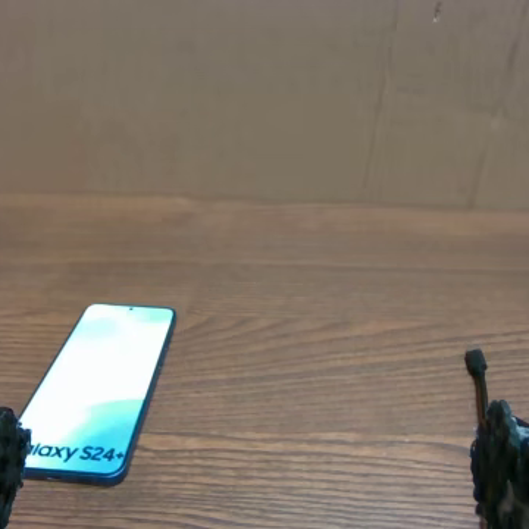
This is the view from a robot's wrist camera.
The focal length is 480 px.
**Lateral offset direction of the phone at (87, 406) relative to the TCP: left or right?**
left

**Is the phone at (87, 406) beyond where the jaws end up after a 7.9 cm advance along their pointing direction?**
yes

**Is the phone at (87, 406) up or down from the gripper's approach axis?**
down

